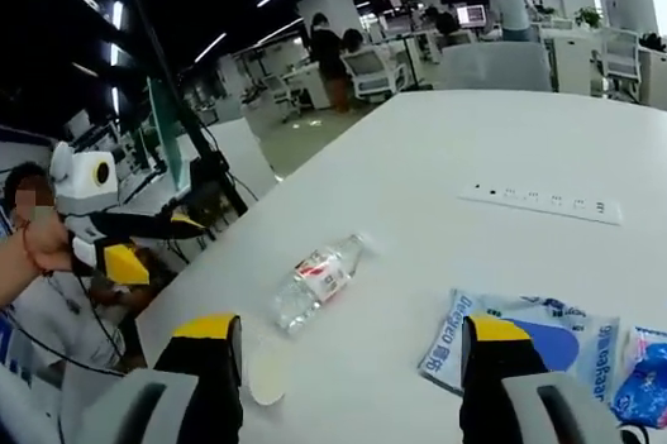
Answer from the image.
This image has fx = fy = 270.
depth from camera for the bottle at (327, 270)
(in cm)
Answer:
It's roughly 32.3 centimetres from the lens.
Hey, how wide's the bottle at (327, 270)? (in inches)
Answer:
Probably around 2.4 inches.
